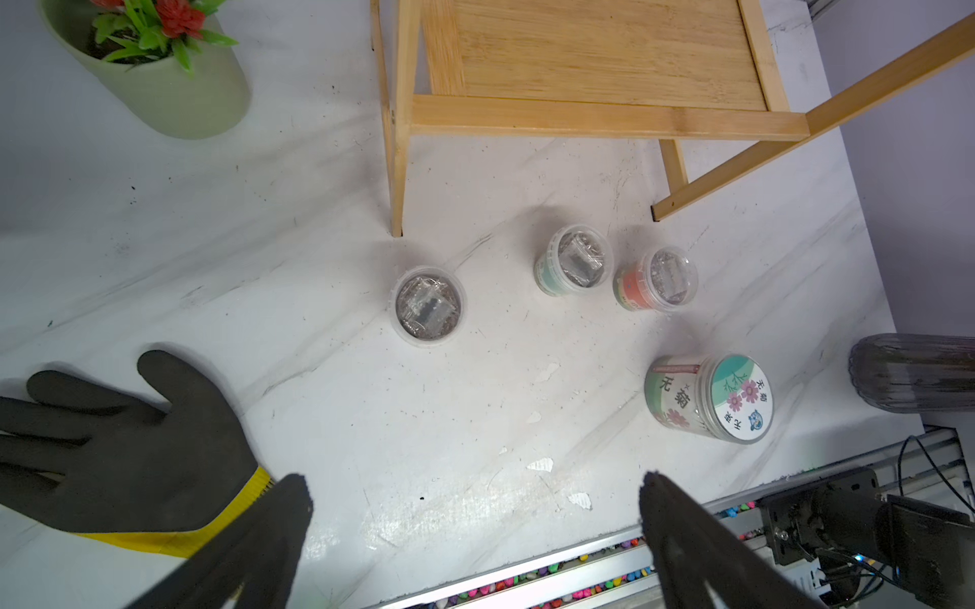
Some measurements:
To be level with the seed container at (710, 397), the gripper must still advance 19.2 centimetres.
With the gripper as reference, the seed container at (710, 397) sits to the right.
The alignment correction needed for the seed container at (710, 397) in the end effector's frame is 22.2 centimetres to the right and 13.9 centimetres down.
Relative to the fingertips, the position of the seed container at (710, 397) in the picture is higher.
